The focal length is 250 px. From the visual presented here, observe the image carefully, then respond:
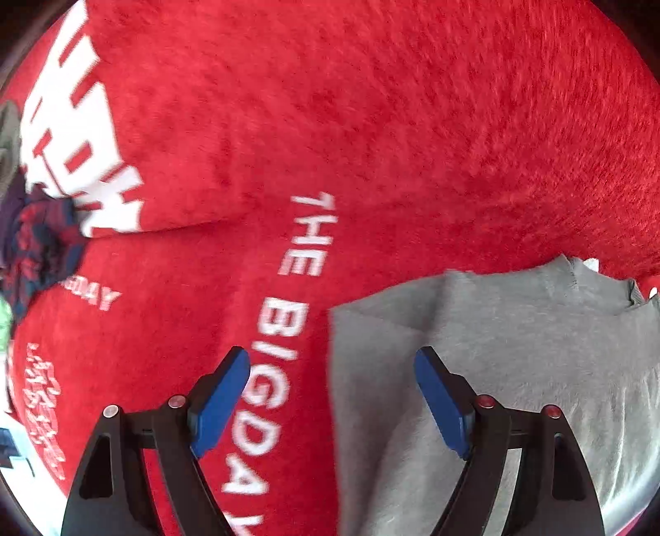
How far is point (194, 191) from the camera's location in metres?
0.183

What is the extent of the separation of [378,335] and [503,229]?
0.124 meters

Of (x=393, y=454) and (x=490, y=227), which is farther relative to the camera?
(x=490, y=227)

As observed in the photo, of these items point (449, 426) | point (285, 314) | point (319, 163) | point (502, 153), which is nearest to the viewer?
point (449, 426)

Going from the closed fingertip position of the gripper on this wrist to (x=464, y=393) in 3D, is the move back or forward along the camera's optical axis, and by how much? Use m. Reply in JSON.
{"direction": "back", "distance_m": 0.054}

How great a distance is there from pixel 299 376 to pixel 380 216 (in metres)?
0.130

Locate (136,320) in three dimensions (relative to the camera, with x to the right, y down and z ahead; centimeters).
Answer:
(-18.7, 3.8, 18.9)

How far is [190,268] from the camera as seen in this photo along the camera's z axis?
216 mm

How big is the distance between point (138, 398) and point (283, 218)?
0.212m

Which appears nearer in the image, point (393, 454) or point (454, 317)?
point (393, 454)

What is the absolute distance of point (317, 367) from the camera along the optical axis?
0.163m

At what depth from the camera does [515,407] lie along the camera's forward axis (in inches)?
4.18

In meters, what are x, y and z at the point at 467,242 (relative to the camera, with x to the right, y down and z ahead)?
(0.108, -0.030, 0.181)

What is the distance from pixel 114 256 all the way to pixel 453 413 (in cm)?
33.6

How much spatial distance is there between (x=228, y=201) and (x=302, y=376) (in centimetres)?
14.8

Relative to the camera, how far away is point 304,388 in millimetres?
157

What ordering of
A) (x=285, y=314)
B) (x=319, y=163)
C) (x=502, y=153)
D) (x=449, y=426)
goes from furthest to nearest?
(x=285, y=314) > (x=319, y=163) > (x=502, y=153) > (x=449, y=426)

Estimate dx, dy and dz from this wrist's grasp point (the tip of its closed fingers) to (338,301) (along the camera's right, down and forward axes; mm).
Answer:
(5, -20, 54)

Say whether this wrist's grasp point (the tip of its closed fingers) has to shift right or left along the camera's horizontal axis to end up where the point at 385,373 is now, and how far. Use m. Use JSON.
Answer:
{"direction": "right", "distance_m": 0.030}

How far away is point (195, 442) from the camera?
2.37 inches

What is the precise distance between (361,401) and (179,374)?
0.507 ft

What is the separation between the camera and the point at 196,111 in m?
0.128

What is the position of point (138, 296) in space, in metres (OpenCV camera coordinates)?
(-0.190, 0.016, 0.199)

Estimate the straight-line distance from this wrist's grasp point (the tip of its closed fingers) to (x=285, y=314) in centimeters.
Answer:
6.7

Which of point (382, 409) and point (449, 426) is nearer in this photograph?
point (449, 426)

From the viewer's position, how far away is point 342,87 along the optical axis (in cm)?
10.0

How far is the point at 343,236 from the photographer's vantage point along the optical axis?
8.16 inches
